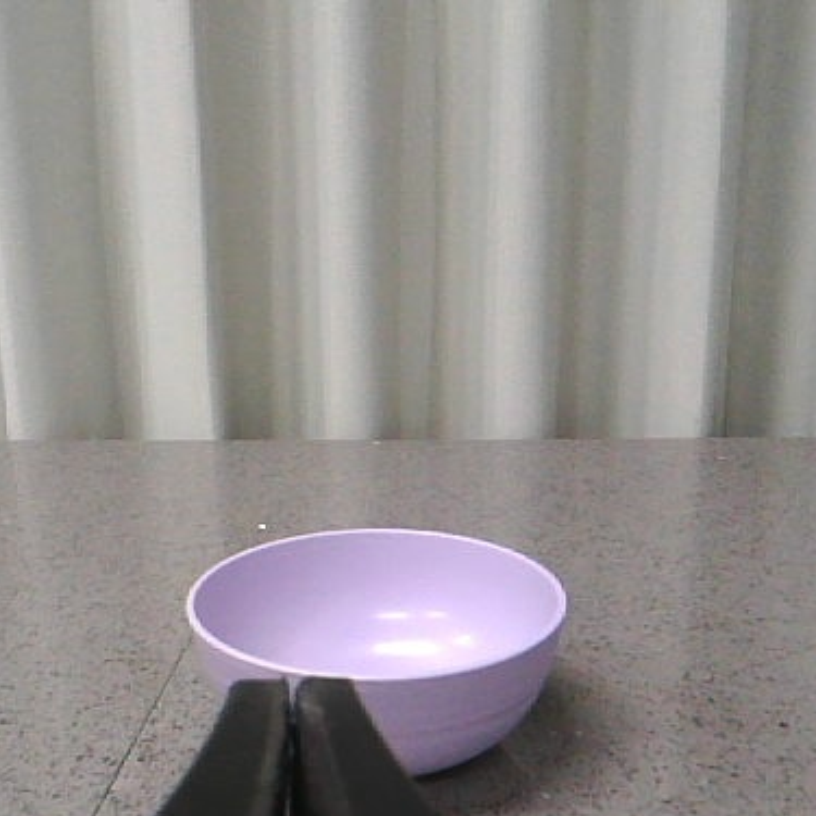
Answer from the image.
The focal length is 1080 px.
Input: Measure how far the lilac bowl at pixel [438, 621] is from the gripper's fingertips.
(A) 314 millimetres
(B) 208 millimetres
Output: A
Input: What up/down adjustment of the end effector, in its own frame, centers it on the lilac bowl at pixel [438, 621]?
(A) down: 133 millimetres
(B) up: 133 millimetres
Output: A
